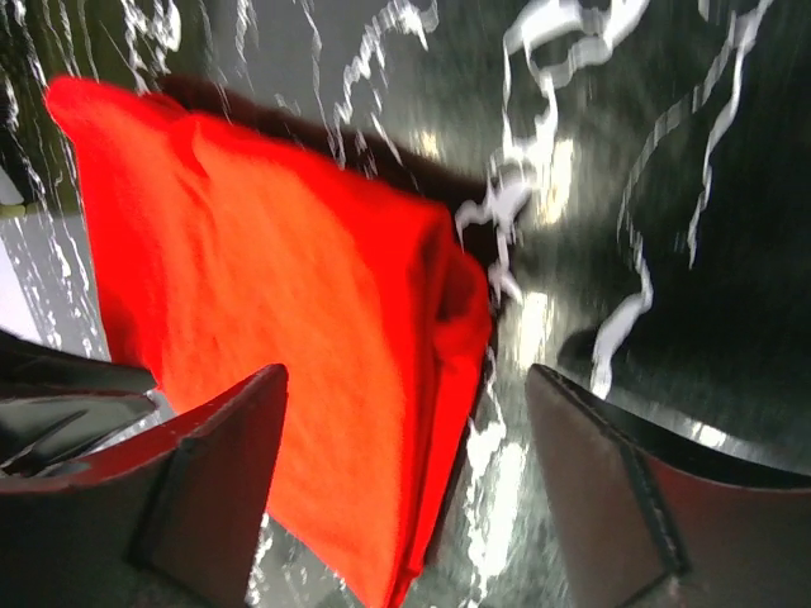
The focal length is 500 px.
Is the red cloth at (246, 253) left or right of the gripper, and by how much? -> 6.8cm to the left
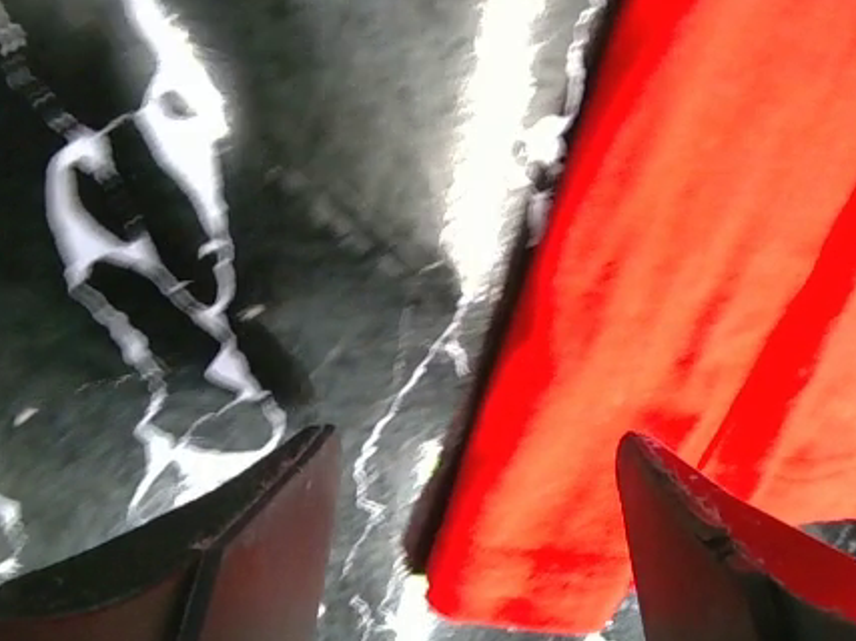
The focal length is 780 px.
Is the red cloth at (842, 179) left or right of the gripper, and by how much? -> 9.1cm to the right
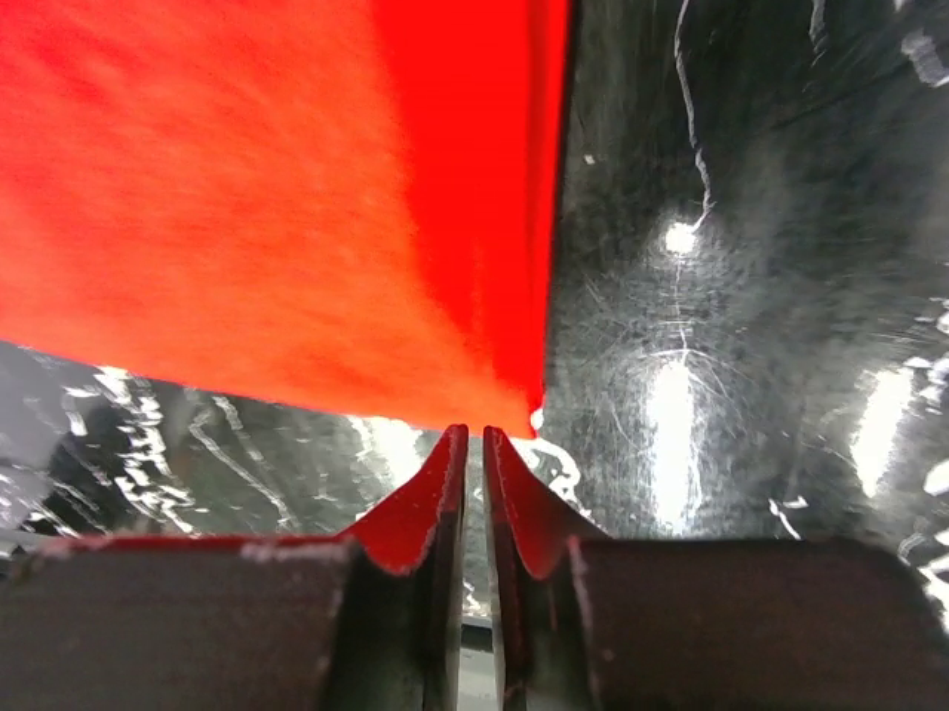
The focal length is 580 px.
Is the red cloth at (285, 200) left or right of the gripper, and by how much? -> 5.0cm to the left
